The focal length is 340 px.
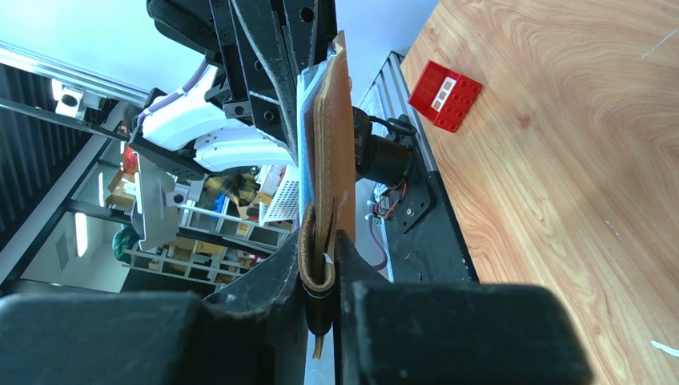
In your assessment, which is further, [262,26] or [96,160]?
[96,160]

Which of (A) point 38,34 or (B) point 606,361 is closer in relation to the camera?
(B) point 606,361

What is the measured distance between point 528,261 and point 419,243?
0.505 feet

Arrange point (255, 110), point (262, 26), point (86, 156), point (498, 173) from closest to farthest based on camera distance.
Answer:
point (262, 26) < point (255, 110) < point (498, 173) < point (86, 156)

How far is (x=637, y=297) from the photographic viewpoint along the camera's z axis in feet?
0.67

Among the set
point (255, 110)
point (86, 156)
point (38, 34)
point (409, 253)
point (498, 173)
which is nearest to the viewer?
point (255, 110)

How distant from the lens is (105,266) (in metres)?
4.03

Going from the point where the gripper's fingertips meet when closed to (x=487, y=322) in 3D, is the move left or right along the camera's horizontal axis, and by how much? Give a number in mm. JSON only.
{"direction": "right", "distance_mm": 20}

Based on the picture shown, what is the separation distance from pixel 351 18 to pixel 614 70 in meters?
0.49

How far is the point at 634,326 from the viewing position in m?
0.20

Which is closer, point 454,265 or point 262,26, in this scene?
point 262,26

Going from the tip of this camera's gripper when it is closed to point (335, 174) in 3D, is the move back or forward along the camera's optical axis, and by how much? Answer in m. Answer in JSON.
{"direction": "back", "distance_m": 0.028}

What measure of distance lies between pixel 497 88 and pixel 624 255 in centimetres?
21.6

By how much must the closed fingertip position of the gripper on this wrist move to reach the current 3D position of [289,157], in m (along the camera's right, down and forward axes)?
(-0.058, -0.063, 0.323)

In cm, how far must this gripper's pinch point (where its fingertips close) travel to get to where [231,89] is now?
12.2

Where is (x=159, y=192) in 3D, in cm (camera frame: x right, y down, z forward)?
(-41.1, 0.5, 79.7)

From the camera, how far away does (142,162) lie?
673 mm

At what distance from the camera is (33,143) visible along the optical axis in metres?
3.49

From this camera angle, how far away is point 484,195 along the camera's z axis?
0.34 m

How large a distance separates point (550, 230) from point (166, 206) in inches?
32.66

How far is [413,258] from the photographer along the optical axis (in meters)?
0.42

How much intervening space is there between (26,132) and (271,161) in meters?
4.17

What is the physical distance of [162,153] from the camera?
49.4 centimetres

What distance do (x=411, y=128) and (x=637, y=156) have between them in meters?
0.31

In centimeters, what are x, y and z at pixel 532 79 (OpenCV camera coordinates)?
(18.9, -10.6, 32.7)

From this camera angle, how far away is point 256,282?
8.5 centimetres

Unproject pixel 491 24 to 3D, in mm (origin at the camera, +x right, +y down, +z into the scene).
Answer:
(188, -201, 413)
